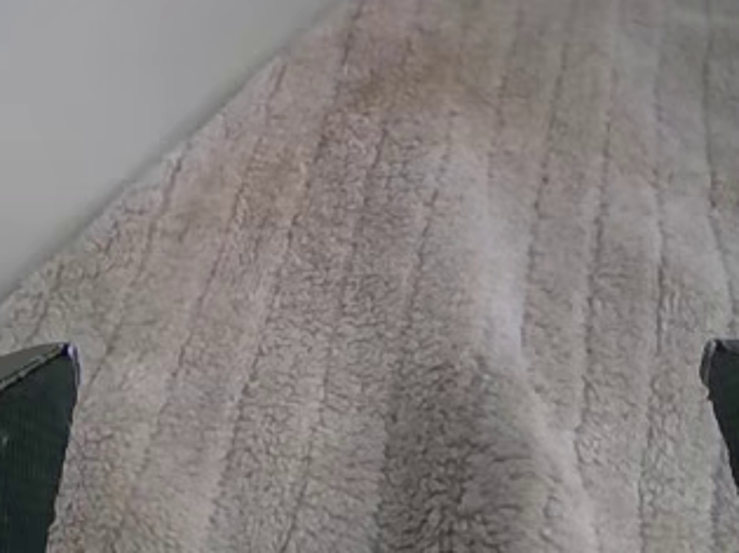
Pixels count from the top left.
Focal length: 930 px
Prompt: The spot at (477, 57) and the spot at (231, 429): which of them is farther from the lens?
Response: spot at (477, 57)

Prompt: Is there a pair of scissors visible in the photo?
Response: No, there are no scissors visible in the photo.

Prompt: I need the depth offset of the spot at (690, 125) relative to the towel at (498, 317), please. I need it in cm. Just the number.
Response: 5

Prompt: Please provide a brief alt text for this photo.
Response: A soft, ribbed, greyish-beige fabric lies in front of a robot gripper, beside a plain pale surface.

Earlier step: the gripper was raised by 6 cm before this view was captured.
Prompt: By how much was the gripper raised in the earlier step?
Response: The gripper was raised by 6 cm.

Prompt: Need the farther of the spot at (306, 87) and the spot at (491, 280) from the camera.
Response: spot at (306, 87)

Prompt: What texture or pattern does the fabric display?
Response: Fluffy, with parallel ribbed lines

